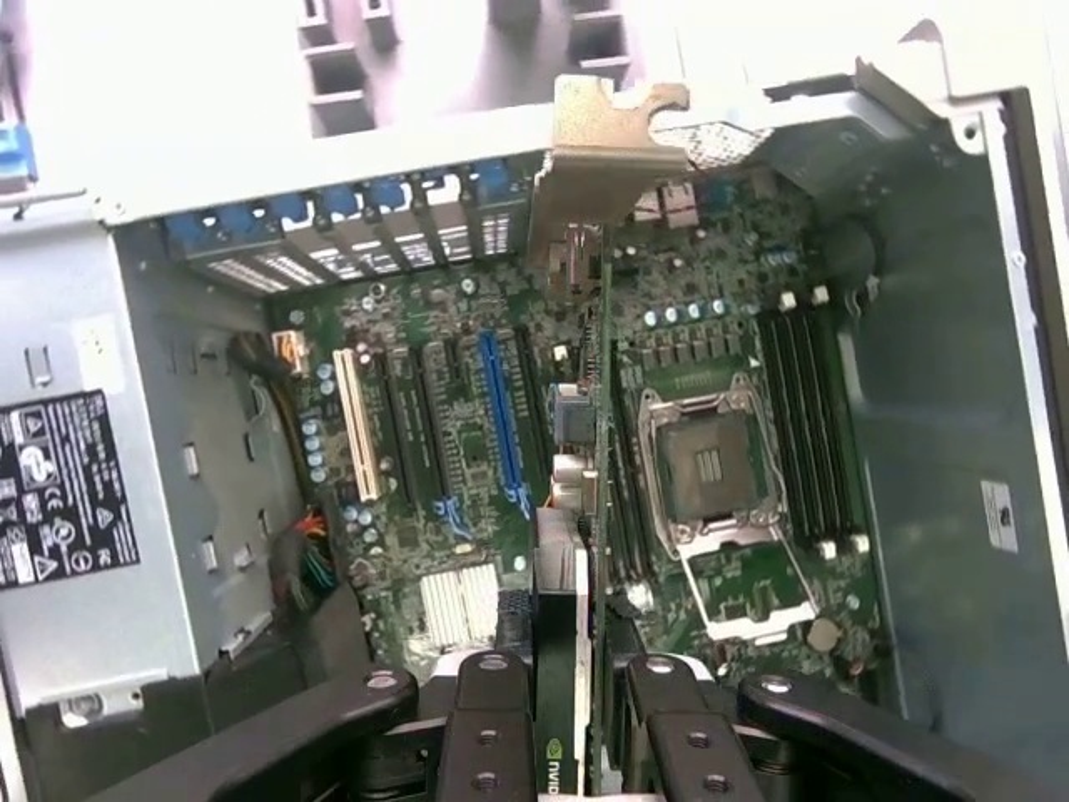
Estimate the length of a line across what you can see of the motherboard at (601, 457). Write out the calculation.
Physical size ≈ 30.7 cm
Opposite edges: (335, 494), (848, 424)
Size in the image = √((848 − 335)² + (494 − 424)²) = 518 px
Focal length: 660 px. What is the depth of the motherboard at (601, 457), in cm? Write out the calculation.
Depth = focal length × physical size / size in the image = 660 × 30.7 / 518 = 39.1 cm
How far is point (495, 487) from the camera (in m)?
0.39
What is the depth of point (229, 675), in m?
0.24
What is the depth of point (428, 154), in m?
0.23
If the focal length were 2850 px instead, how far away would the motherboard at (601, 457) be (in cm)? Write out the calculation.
Depth = focal length × physical size / size in the image = 2850 × 30.7 / 518 = 168.9 cm
